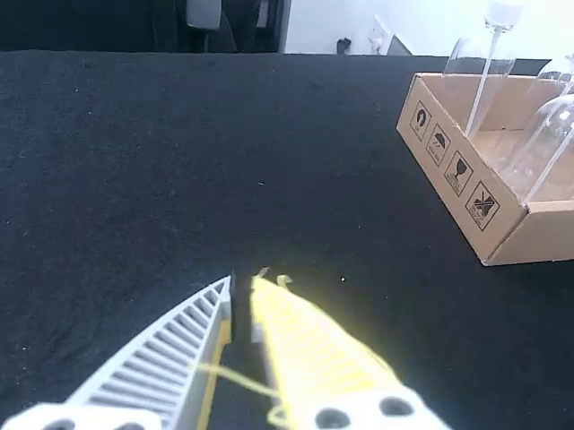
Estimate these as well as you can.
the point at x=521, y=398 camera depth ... 20.1 centimeters
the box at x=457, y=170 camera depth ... 27.1 centimeters
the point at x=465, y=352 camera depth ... 21.5 centimeters
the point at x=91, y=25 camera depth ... 55.7 centimeters
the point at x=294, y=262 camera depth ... 24.4 centimeters
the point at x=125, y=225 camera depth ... 25.2 centimeters
